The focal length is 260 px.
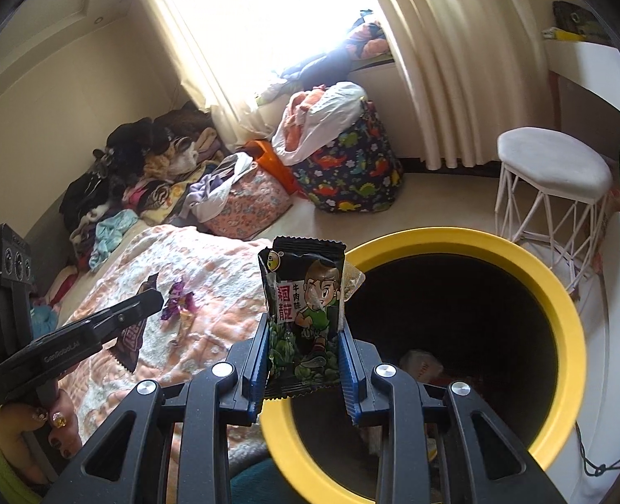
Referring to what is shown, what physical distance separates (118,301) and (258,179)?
111.5 centimetres

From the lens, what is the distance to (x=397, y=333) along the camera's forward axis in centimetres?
30.9

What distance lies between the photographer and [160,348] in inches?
11.95

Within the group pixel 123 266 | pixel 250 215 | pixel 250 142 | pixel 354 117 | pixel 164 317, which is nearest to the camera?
pixel 164 317

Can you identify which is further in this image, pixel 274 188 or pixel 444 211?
pixel 274 188

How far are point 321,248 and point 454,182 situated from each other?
1267mm

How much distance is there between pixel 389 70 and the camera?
36.86 inches

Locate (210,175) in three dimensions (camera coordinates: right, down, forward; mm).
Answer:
(-625, -488, 1470)

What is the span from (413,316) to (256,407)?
0.265 meters

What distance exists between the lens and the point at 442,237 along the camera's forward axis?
0.770 ft

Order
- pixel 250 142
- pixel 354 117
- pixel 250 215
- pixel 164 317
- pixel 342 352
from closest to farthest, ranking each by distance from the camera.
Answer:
pixel 342 352 → pixel 164 317 → pixel 354 117 → pixel 250 215 → pixel 250 142

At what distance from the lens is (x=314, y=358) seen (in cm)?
10.6

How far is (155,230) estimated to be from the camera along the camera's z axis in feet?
2.424

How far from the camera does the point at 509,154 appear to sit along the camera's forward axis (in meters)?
0.428

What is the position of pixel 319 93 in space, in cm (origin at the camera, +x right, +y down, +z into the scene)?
(4.8, -71.4, 98.5)

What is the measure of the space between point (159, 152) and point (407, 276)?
175.6 cm

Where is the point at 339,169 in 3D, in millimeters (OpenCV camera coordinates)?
(126, -354, 1050)

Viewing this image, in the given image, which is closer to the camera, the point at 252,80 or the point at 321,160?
the point at 321,160

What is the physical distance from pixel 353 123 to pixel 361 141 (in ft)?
0.278

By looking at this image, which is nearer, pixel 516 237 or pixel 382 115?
pixel 516 237

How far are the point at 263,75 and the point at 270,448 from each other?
2154 millimetres

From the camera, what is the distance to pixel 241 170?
1396mm

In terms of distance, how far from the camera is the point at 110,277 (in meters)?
0.634
